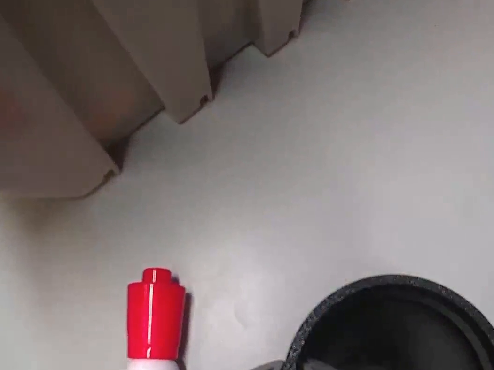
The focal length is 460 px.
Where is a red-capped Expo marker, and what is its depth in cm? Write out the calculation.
Position in the image: (155, 298)
Edge pixels: (127, 357), (175, 359)
Apparent span = sqrt((175 - 127)^2 + (359 - 357)^2) = 48 px
Real span: about 1.4 cm
Depth = focal length * real span / apparent span = 460 * 1.4 / 48 = 13.4 cm
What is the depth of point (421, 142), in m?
0.169
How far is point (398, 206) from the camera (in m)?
0.162
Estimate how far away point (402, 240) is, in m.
0.159
